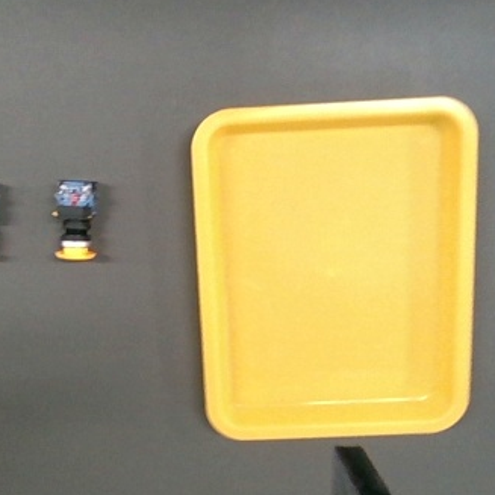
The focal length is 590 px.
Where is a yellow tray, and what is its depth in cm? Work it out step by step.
Pixel: (338, 206)
Edge pixels: (332, 103), (348, 434)
Size in pixels = sqrt((348 - 332)^2 + (434 - 103)^2) = 331 px
Physical size ≈ 33.2 cm
Depth = focal length * physical size / size in pixels = 590 * 33.2 / 331 = 59.2 cm
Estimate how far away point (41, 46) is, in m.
0.57
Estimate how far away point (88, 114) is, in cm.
58.1
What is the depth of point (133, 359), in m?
0.63
